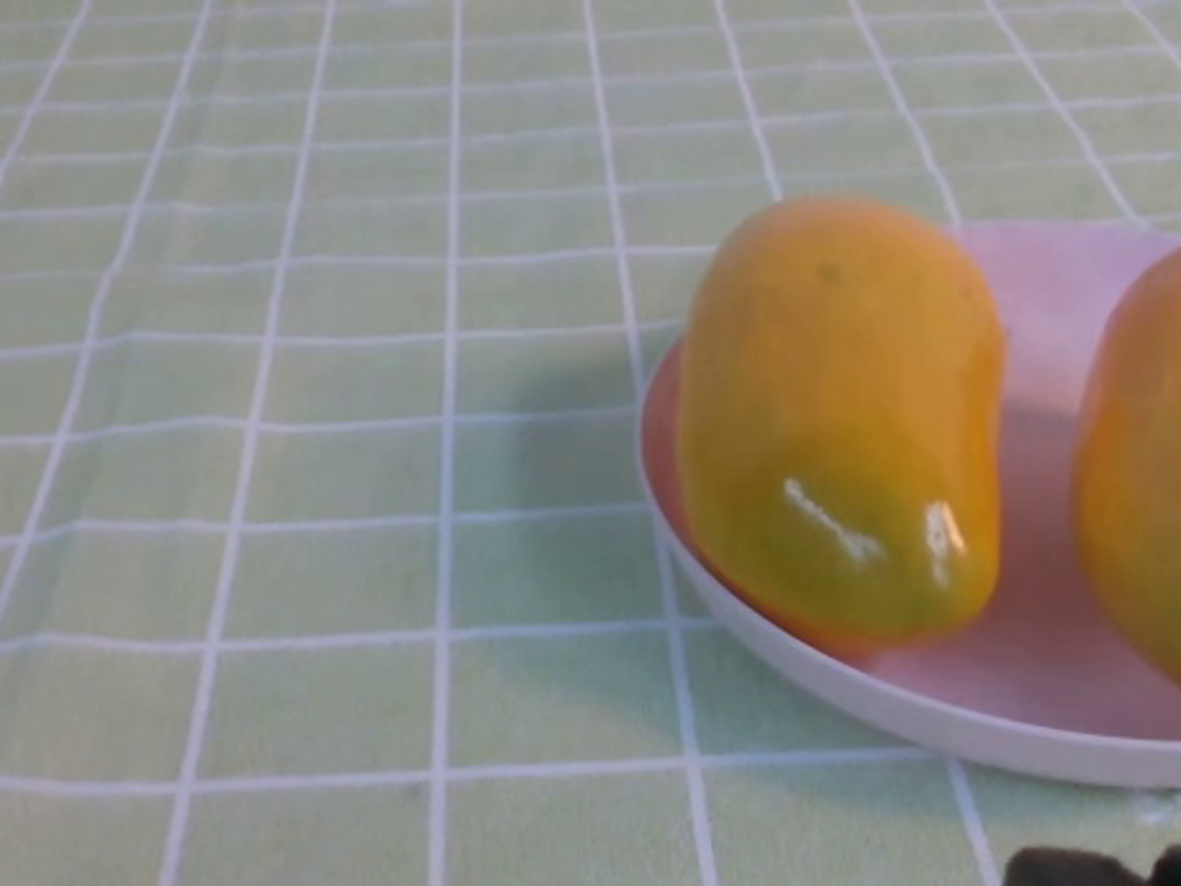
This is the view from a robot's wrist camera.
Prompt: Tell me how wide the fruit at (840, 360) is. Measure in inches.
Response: 2.3 inches.

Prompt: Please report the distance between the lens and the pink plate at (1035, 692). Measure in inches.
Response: 11.6 inches.

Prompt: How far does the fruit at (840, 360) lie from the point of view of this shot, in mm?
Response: 289 millimetres.

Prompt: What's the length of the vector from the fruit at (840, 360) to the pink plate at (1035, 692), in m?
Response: 0.073 metres.

